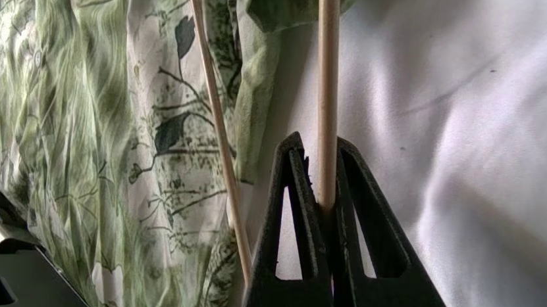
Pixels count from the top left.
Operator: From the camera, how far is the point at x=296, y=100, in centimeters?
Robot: 15.7 cm
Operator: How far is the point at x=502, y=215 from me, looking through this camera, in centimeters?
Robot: 10.7 cm
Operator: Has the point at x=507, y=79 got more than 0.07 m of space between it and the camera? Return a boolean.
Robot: True
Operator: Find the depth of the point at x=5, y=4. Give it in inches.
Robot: 15.3 in
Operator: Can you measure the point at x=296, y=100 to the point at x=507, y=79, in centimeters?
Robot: 7.2 cm
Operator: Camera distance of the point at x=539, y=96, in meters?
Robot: 0.101 m
